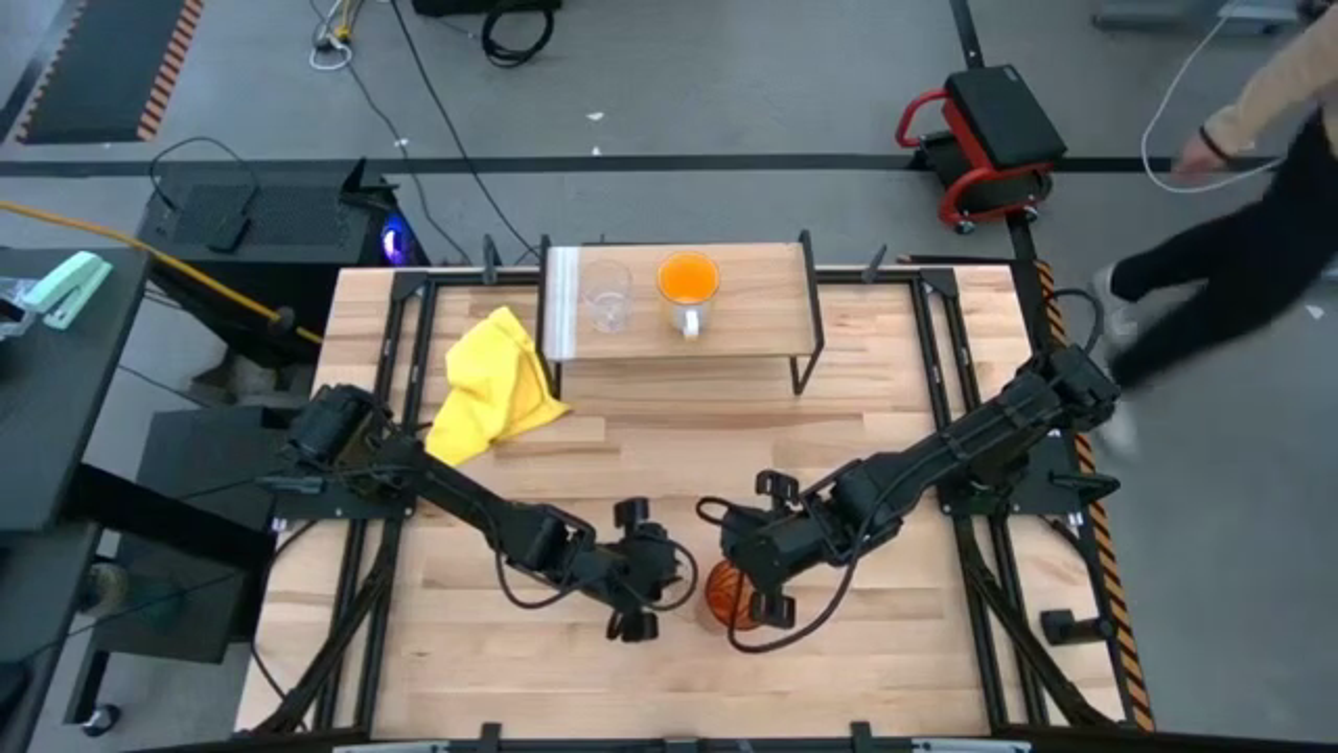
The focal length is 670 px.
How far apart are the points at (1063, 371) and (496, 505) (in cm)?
60.6
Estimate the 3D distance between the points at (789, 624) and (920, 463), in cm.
24.3
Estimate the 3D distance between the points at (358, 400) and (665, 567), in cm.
39.2
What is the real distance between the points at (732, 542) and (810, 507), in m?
0.109
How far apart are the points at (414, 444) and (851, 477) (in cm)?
43.4
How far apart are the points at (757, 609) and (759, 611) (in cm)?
0.3
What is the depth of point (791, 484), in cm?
82.1
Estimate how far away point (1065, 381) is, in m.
0.671
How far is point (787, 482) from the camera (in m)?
0.820
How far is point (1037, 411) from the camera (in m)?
0.622
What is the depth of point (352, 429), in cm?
68.5
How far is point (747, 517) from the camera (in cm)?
74.9
